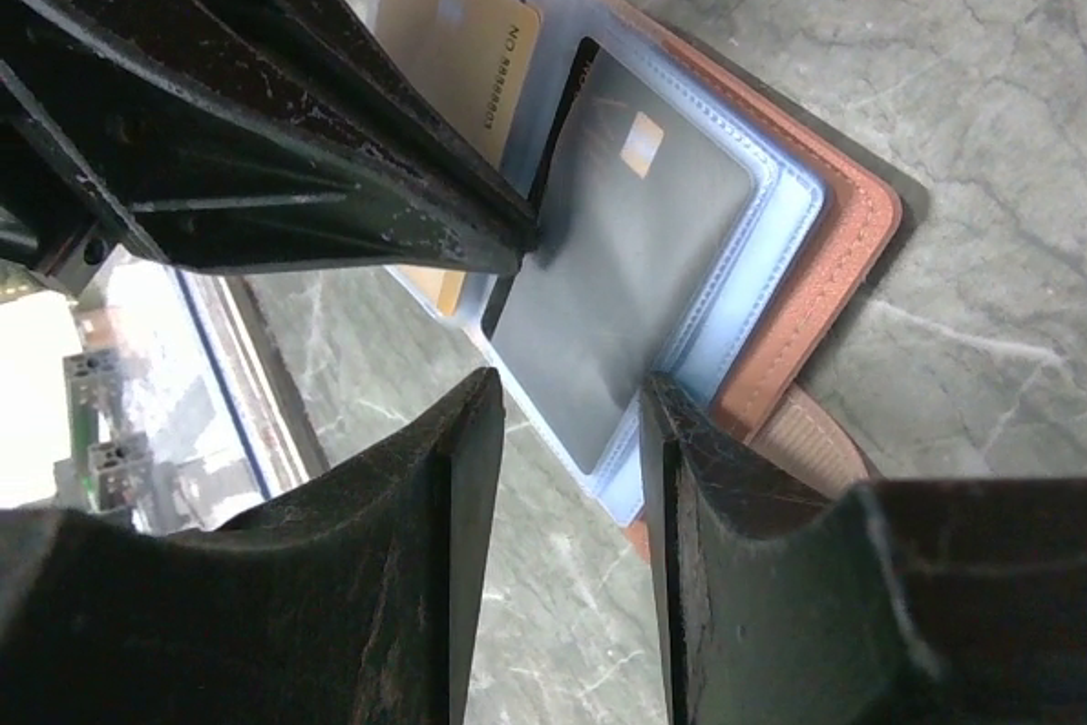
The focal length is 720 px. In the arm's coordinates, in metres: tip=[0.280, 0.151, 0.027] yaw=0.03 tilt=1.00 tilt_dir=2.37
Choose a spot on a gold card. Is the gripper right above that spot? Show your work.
Gold card: pixel (457, 35)
Going straight down, the gripper lands at: (617, 366)
Offset right in the picture ≈ -0.047 m
Offset up in the picture ≈ 0.071 m
Picture right, in the arm's axes = (cos(yaw), sin(yaw)) = (cos(0.03), sin(0.03)) = (1.000, 0.030)
Picture up, in the arm's axes = (-sin(yaw), cos(yaw)) = (-0.030, 1.000)
Move = offset right · picture right + offset up · picture up = -0.047 · (1.000, 0.030) + 0.071 · (-0.030, 1.000) = (-0.049, 0.070) m
New position = tip + move = (0.280, 0.151) + (-0.049, 0.070) = (0.231, 0.221) m
Distance to move = √((-0.049)² + 0.070²) = 0.085 m
Lined up (within 0.02 m)? 0.085 ≥ 0.02, so no
